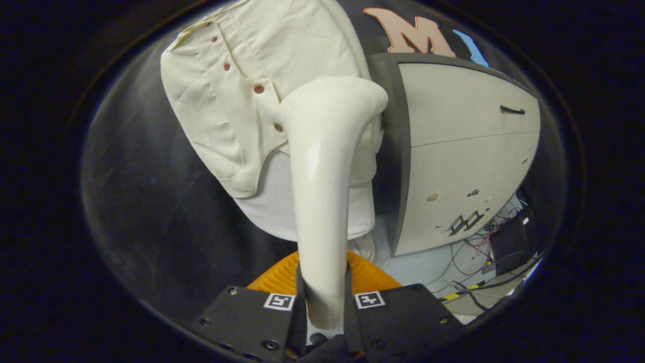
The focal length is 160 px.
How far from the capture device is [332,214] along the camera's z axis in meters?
0.09

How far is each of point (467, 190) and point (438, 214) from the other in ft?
0.35

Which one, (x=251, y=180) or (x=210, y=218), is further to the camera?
(x=210, y=218)

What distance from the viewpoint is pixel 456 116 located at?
148 millimetres

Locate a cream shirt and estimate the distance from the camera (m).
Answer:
(252, 85), 0.165 m

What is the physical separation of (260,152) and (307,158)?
18.9 centimetres

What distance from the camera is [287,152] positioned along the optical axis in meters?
0.25

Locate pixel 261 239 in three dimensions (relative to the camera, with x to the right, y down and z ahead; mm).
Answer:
(-258, 232, 592)

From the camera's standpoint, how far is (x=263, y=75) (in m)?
0.16

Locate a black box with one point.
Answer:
(509, 242)

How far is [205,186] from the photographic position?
0.43 meters

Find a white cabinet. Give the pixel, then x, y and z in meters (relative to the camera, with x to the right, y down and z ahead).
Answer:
[463, 151], at (0.221, -0.068, 0.192)

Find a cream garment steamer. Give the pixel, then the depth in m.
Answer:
[322, 191], 0.093 m

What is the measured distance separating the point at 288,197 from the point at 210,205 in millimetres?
347

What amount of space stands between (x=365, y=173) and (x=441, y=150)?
12.9cm

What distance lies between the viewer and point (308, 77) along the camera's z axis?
0.513 ft

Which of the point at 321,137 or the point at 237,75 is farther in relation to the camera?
the point at 237,75

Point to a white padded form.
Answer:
[274,201]

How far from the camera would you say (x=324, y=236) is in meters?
0.09

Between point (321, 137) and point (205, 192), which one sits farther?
point (205, 192)

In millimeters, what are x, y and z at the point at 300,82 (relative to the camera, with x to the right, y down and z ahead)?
(-32, -149, 162)

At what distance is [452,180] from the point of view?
0.25m
